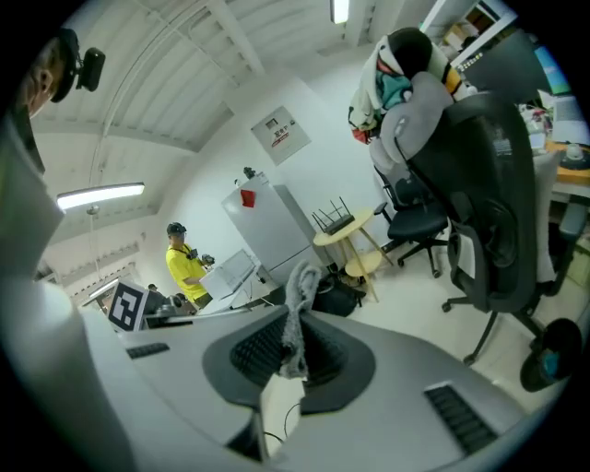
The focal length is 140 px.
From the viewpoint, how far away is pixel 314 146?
141.8 cm

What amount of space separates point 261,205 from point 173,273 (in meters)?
1.16

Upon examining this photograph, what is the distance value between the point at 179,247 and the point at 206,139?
175.0 cm

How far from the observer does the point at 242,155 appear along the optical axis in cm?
163.1

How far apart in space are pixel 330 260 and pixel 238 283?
1.08m

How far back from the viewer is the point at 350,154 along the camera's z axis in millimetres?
1378

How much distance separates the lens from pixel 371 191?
1.42 meters

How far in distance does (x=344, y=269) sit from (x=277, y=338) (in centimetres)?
175.1

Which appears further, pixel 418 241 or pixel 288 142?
pixel 288 142

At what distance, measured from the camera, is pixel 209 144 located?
172.5 centimetres

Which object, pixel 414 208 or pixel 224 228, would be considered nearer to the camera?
pixel 414 208

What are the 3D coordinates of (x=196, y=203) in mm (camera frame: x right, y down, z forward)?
(-1571, -502, 1978)

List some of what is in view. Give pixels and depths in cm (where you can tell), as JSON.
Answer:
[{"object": "grey cloth", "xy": [300, 300], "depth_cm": 10.2}, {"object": "router", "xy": [336, 221]}]

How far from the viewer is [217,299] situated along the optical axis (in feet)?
3.58

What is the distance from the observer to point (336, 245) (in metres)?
1.58

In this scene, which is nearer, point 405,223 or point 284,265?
point 405,223

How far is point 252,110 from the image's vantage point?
1.43 m

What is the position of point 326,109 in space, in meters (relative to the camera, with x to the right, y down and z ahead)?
(0.389, -1.462, 1.286)
